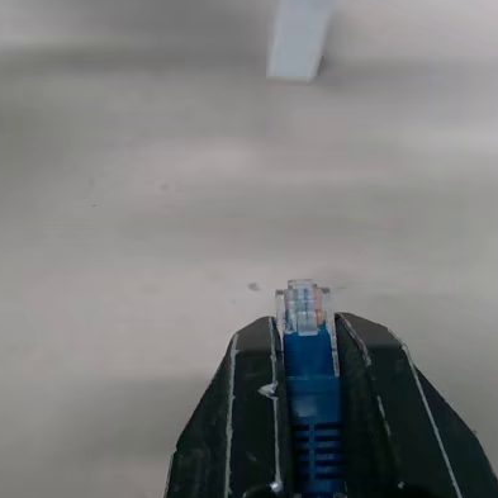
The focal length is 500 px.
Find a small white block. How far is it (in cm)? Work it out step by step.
Location: (304, 24)
Edge pixels: (273, 21), (328, 31)
Span in the image = sqrt((328 - 273)**2 + (31 - 21)**2) = 56 px
True span ~ 1.7 cm
Distance = focal length * true span / span in the image = 500 * 1.7 / 56 = 15.2 cm
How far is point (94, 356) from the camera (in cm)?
11.1
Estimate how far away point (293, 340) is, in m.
0.088
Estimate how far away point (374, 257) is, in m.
0.134
